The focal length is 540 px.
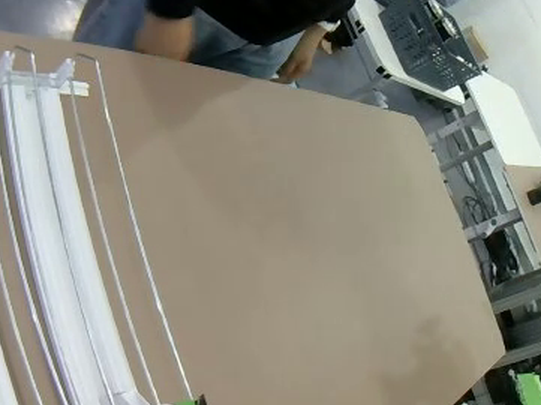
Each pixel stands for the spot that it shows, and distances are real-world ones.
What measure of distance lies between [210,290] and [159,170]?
14.5 cm

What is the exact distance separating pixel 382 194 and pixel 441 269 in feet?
0.681

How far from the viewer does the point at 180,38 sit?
0.746 metres

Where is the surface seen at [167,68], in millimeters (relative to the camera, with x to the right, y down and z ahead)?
(-135, -172, 677)

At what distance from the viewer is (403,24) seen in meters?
1.423

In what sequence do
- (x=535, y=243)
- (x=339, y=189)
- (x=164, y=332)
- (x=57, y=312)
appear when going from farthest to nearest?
(x=535, y=243)
(x=339, y=189)
(x=164, y=332)
(x=57, y=312)

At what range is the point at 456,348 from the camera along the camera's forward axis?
941 millimetres

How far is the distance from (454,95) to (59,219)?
146.3 cm

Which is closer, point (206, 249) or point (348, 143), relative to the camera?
point (206, 249)

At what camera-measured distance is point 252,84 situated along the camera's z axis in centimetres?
80.5

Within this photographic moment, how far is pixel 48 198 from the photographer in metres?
0.478

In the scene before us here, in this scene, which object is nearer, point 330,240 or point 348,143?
point 330,240

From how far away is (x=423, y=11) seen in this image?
1.385 m

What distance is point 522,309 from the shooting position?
2750 mm

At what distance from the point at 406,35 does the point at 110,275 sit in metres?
1.189

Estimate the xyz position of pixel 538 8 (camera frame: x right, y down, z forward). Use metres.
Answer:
(2.454, -1.893, 4.456)

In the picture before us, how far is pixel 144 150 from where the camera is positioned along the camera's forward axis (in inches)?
23.52
